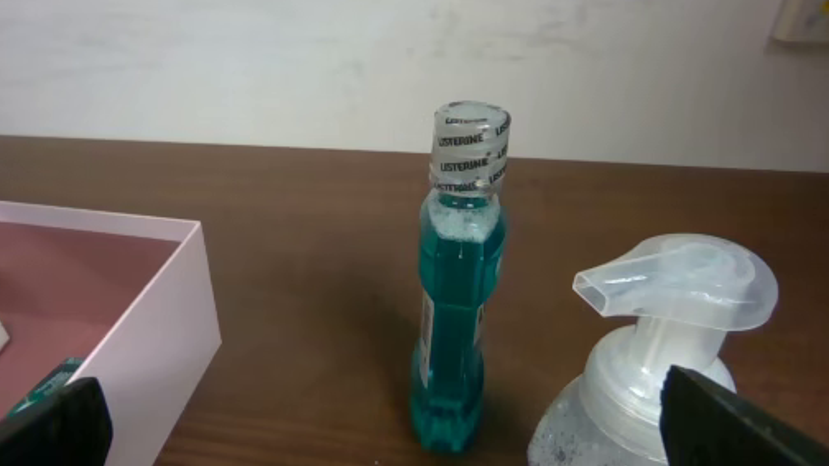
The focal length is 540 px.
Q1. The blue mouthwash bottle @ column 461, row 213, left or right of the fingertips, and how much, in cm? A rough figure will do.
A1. right: 4 centimetres

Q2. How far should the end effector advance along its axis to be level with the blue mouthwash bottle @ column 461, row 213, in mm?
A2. 125 millimetres

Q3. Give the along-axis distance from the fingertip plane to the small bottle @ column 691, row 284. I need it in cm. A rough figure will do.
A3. 5 centimetres

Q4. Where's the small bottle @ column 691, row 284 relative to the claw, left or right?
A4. right

